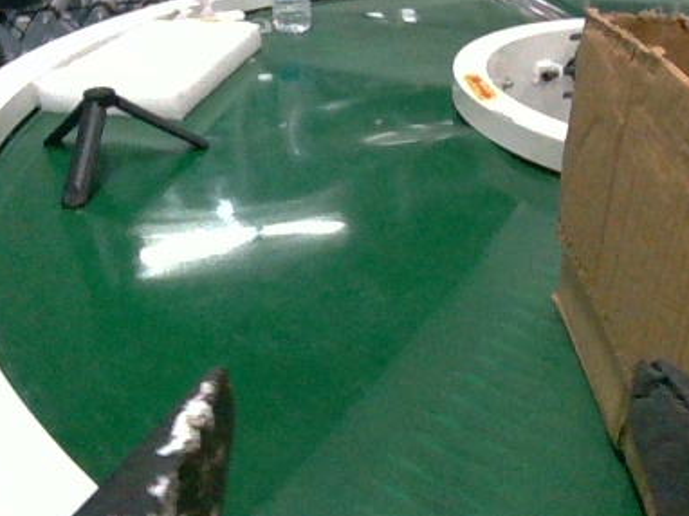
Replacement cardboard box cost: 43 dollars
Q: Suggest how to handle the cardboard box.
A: Grip its side wall gently to avoid crushing it.
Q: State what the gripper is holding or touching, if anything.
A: Possibly the cardboard box, by the right finger.
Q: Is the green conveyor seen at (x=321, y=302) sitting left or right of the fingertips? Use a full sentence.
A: For alignment with the green conveyor seen at (x=321, y=302), the direction of travel is left.
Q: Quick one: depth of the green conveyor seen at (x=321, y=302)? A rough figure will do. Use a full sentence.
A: The camera is separated from the green conveyor seen at (x=321, y=302) by 52 cm.
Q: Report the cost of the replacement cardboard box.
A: The replacement cardboard box costs 43 dollars.
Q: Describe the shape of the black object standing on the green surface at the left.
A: It is a small tripod shape with three legs spreading out from a central hub.
